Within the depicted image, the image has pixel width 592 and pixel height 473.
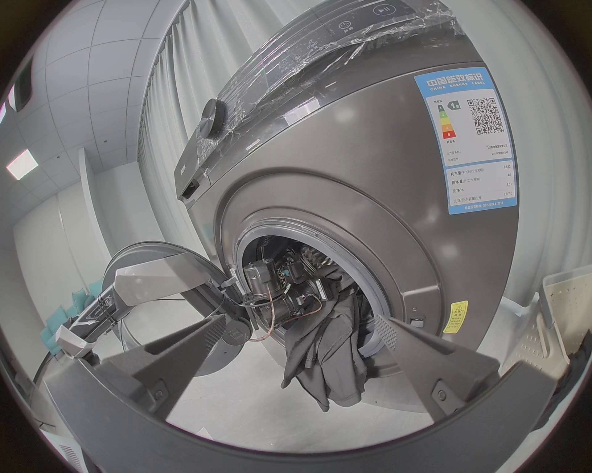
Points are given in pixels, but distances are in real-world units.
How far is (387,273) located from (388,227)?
5.7 centimetres

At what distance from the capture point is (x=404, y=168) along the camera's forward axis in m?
0.105

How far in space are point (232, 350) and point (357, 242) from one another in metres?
0.476

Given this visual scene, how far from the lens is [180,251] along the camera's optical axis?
331mm

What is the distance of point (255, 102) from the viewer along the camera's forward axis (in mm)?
138

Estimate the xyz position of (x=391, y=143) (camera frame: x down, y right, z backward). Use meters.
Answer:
(-0.072, 0.074, -0.102)

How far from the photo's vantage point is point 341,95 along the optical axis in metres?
0.103

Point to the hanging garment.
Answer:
(327,356)

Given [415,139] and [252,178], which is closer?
[415,139]

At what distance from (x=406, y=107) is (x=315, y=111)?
0.075m

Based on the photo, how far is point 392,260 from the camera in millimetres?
151

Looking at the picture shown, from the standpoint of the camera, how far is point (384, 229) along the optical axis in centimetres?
14.2

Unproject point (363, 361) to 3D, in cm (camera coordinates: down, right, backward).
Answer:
(23.0, 12.1, -23.3)

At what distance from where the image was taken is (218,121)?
17.2cm

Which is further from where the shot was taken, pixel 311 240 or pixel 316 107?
pixel 311 240

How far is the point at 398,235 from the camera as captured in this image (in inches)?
5.32

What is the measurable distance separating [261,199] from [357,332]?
302 mm

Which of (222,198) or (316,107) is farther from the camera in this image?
(222,198)
